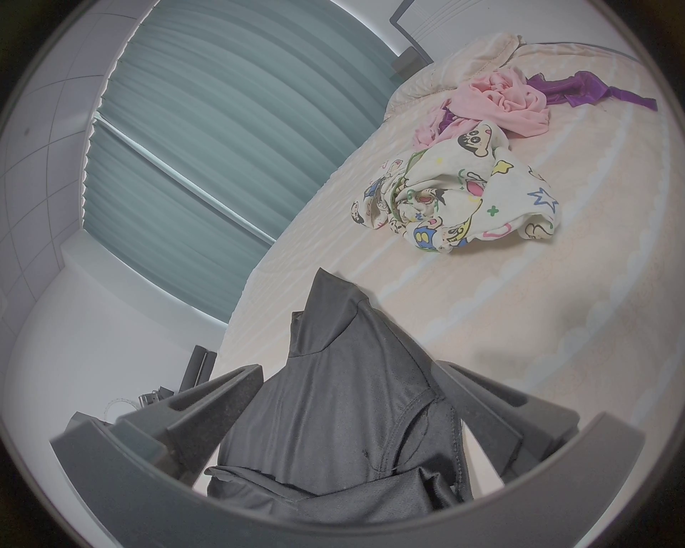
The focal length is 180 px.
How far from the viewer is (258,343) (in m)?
0.484

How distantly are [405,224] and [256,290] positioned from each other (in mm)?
842

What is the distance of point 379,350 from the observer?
0.587ft

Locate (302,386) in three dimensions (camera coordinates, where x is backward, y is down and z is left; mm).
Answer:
(-233, 157, 56)

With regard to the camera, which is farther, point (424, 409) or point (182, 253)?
point (182, 253)

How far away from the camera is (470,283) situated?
0.492ft

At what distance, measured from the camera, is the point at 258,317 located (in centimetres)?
61.5

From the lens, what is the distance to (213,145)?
107.0cm

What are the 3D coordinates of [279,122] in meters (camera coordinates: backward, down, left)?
(-1.068, -1.098, 0.456)

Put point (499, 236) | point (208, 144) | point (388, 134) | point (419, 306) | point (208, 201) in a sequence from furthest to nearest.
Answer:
point (208, 201) → point (208, 144) → point (388, 134) → point (419, 306) → point (499, 236)

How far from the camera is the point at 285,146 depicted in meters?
1.185

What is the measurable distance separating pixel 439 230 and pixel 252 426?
0.451 m

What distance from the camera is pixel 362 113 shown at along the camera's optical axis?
1097 mm

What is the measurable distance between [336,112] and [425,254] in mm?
1441

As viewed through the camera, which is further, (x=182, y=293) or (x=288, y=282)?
(x=182, y=293)

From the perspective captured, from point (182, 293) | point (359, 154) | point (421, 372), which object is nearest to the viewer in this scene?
point (421, 372)

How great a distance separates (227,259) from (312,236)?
160.5 cm

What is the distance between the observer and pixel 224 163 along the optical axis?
1.181m

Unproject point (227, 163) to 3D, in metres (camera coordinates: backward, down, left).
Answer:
(-1.186, -0.882, 0.907)

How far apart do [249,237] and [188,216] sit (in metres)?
0.655

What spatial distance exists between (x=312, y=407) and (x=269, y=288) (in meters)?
0.553

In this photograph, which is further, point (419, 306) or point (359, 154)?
point (359, 154)

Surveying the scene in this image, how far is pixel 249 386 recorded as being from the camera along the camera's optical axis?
75 mm
